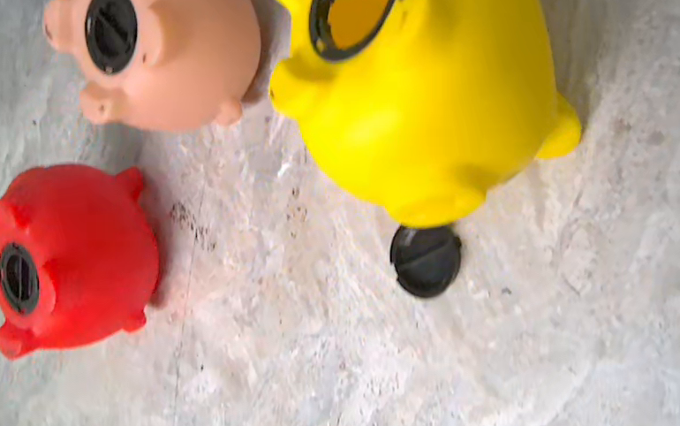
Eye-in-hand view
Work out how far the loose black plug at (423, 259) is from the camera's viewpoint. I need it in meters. 0.292 meters.
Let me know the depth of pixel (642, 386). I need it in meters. 0.243 meters.
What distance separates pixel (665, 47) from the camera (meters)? 0.233 meters.
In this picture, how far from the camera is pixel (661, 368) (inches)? 9.4 inches.
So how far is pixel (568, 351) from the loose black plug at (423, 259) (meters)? 0.073 meters.
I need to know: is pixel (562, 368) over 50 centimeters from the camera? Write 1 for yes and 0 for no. 0
